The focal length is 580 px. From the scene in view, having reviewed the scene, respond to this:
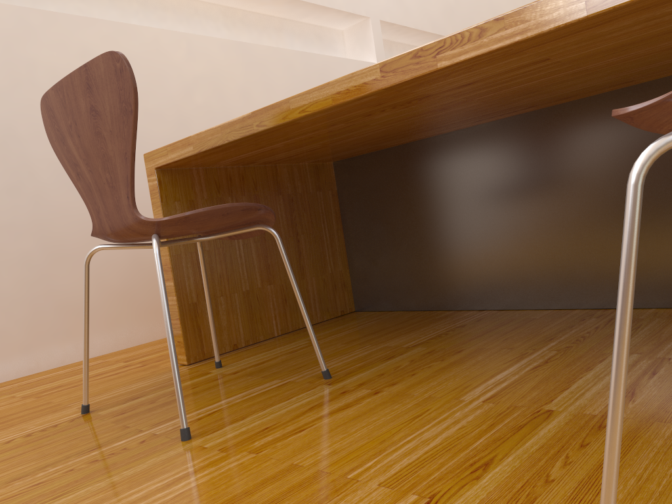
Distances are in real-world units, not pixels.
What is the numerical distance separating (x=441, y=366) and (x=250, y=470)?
53 centimetres

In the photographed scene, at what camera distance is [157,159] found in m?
1.59

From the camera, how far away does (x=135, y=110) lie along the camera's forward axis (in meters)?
1.02

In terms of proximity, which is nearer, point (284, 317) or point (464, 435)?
point (464, 435)

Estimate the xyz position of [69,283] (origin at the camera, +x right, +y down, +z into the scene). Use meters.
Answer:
(-0.91, 0.11, 1.99)

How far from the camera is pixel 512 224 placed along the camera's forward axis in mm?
1693

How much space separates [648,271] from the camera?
57.6 inches

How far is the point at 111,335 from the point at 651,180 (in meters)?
1.77

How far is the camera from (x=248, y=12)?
116 inches

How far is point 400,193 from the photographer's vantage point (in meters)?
1.95

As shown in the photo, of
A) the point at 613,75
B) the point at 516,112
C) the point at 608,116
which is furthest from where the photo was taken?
the point at 516,112

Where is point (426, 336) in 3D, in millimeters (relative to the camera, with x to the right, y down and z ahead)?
(239, 225, 1542)

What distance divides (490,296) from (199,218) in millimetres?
1010

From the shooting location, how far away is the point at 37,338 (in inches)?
74.8

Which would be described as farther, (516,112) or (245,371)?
(516,112)

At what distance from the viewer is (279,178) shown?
6.37 ft

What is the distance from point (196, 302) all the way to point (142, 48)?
116 cm

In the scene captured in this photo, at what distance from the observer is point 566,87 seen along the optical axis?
1.32 m

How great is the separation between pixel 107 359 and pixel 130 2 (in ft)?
4.99

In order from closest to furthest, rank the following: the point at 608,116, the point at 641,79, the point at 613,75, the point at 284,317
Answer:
the point at 613,75 < the point at 641,79 < the point at 608,116 < the point at 284,317

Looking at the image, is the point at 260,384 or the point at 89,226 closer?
the point at 260,384

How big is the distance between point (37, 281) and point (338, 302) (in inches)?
39.8

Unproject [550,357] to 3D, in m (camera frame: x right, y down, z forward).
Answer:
(0.43, 0.21, 1.17)
